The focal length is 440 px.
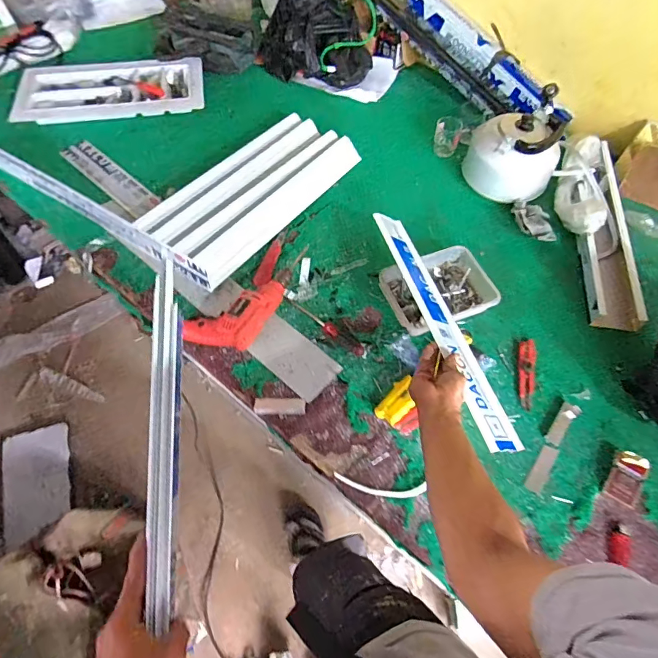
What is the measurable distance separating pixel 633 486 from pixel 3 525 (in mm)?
1561

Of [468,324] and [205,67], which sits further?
[205,67]

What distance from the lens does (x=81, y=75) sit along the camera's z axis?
129.9cm

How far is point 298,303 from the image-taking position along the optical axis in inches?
37.10

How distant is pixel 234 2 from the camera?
152.7 cm

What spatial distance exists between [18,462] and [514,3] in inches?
78.76

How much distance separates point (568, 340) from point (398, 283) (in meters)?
0.385

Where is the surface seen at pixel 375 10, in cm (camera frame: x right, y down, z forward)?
(14.1, -94.1, 130.4)

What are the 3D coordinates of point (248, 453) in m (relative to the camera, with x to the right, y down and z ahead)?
(-0.253, 0.396, 1.395)

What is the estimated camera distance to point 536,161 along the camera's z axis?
1.004m

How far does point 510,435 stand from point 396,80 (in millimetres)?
1166

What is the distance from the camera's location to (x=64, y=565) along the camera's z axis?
1.056 m

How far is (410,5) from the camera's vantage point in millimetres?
1266

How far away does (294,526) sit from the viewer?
1.252 metres

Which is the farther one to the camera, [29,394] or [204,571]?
[29,394]

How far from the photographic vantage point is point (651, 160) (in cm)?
109.4

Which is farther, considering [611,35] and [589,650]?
[611,35]

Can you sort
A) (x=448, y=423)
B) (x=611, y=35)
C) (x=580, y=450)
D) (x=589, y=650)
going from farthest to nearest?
(x=611, y=35) → (x=580, y=450) → (x=448, y=423) → (x=589, y=650)

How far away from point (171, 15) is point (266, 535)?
163.8 cm

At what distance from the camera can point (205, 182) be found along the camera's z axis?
1069 millimetres

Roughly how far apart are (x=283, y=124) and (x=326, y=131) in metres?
0.119

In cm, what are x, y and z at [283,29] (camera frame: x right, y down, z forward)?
(-12.8, -87.0, 129.5)

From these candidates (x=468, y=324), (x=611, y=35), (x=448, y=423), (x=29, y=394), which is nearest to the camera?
(x=448, y=423)
